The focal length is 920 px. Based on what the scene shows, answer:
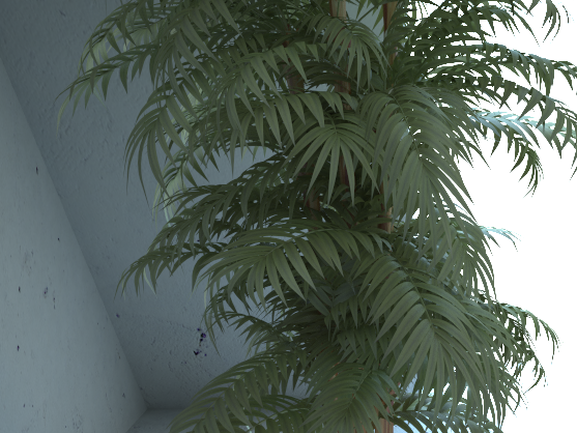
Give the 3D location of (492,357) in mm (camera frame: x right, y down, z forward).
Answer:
(296, 206, 1312)

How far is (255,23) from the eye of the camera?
5.31ft

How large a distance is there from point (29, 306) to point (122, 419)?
911 mm

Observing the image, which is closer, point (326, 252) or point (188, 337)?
point (326, 252)

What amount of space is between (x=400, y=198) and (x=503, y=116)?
0.57 m

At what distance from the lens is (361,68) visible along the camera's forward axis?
1409mm

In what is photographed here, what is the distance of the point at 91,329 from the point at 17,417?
0.60 m

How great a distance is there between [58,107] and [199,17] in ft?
4.71

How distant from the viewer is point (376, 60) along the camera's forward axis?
1.73 meters

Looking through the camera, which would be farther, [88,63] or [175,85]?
[88,63]

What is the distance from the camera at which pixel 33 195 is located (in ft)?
9.28

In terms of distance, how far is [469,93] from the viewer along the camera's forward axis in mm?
1662

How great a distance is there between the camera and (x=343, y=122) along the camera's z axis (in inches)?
58.8

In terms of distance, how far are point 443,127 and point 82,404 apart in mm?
2235

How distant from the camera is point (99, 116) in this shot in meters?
2.76

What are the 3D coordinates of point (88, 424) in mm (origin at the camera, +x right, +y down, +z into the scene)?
(-674, 706, 3205)

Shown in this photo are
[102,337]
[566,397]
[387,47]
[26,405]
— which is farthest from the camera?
[566,397]

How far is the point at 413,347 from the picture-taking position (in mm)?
1247

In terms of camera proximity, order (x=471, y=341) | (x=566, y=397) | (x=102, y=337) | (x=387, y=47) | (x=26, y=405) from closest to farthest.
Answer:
1. (x=471, y=341)
2. (x=387, y=47)
3. (x=26, y=405)
4. (x=102, y=337)
5. (x=566, y=397)

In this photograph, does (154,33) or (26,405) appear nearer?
(154,33)

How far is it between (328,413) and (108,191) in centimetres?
176

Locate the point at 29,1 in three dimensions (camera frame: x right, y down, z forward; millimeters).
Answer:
(-675, -564, 2504)

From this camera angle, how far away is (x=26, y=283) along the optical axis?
277 centimetres
